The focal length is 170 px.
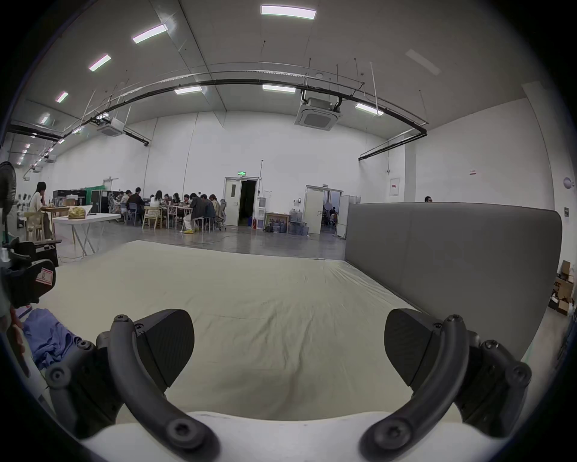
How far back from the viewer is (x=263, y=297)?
0.70 meters

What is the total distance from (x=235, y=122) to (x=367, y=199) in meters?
7.27

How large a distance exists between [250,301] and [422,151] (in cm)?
924.8

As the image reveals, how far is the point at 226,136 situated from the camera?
261.22 inches

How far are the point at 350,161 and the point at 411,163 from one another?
308.9 centimetres

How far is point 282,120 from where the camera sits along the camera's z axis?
683.2cm

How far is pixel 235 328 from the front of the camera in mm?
474

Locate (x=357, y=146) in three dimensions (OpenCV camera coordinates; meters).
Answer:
(3.399, -4.160, 7.352)

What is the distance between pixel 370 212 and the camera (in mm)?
1106

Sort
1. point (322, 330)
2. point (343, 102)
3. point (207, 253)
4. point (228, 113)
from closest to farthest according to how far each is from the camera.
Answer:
point (322, 330) → point (207, 253) → point (343, 102) → point (228, 113)

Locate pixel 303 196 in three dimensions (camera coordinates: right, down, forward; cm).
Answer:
(69.1, -154.0, 738.5)

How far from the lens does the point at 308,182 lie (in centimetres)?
733.4

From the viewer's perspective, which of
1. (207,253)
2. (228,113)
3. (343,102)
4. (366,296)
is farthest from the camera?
(228,113)

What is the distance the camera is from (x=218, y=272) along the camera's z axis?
91.2 centimetres

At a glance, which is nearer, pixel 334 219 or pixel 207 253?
pixel 207 253

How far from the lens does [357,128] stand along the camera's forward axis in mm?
7157

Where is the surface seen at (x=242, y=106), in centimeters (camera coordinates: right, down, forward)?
(-202.3, -556.0, 617.8)

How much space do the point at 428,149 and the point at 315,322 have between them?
891.0 centimetres

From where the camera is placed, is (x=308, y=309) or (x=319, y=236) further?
(x=319, y=236)

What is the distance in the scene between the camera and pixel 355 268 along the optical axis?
1.25m

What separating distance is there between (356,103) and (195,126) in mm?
7179

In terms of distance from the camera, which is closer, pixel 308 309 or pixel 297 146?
pixel 308 309

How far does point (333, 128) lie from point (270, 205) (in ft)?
15.85
